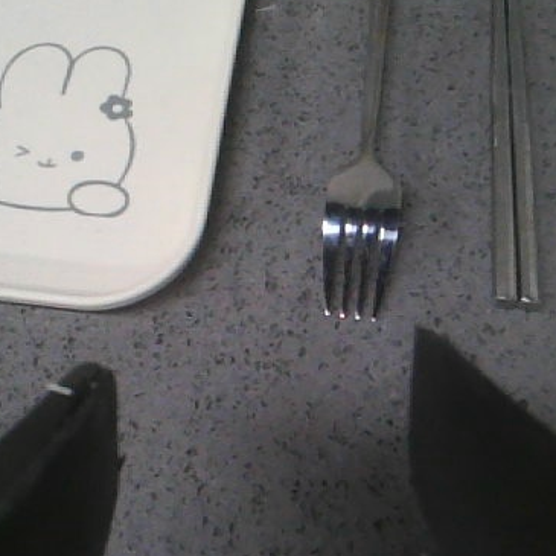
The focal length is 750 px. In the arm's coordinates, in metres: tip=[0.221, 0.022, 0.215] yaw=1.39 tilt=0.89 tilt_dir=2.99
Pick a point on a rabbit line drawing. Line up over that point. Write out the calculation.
Rabbit line drawing: at (52, 148)
Spot straight below the gripper: (285, 516)
Error right in the image: about -0.078 m
Error up in the image: about 0.121 m
Image right, in the arm's axes = (cos(yaw), sin(yaw)) = (cos(1.39), sin(1.39)) = (0.180, 0.984)
Image up, in the arm's axes = (-sin(yaw), cos(yaw)) = (-0.984, 0.180)
Move = error right * image right + error up * image up = -0.078 * (0.180, 0.984) + 0.121 * (-0.984, 0.180) = (-0.133, -0.055) m
Goal = tip + move = (0.221, 0.022) + (-0.133, -0.055) = (0.088, -0.033) m
Distance to move = sqrt((-0.133)^2 + (-0.055)^2) = 0.144 m
Lined up to begin with (within 0.02 m)? 0.144 >= 0.02, so no
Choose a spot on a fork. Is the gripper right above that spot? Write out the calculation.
Fork: at (364, 197)
Spot straight below the gripper: (285, 516)
Error right in the image: about 0.029 m
Error up in the image: about 0.095 m
Image right, in the arm's axes = (cos(yaw), sin(yaw)) = (cos(1.39), sin(1.39)) = (0.180, 0.984)
Image up, in the arm's axes = (-sin(yaw), cos(yaw)) = (-0.984, 0.180)
Move = error right * image right + error up * image up = 0.029 * (0.180, 0.984) + 0.095 * (-0.984, 0.180) = (-0.088, 0.046) m
Goal = tip + move = (0.221, 0.022) + (-0.088, 0.046) = (0.133, 0.068) m
Distance to move = sqrt((-0.088)^2 + 0.046^2) = 0.099 m
Lined up (within 0.02 m)? 0.099 >= 0.02, so no
